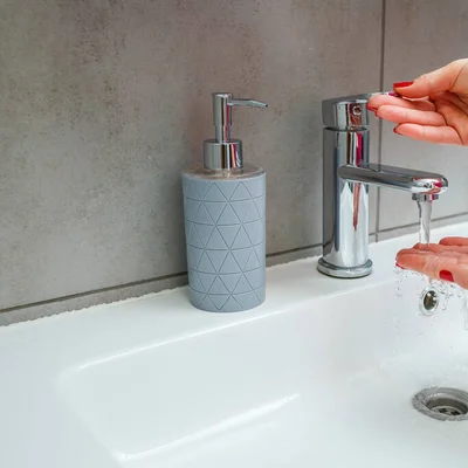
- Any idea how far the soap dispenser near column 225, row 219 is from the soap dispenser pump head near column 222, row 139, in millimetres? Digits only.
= 66
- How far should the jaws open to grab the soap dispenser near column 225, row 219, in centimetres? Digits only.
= 6.6
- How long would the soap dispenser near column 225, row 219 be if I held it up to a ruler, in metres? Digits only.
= 0.179
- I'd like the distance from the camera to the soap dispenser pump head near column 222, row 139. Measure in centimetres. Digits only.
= 87.1
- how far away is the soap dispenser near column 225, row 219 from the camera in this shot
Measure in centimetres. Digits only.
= 86.5
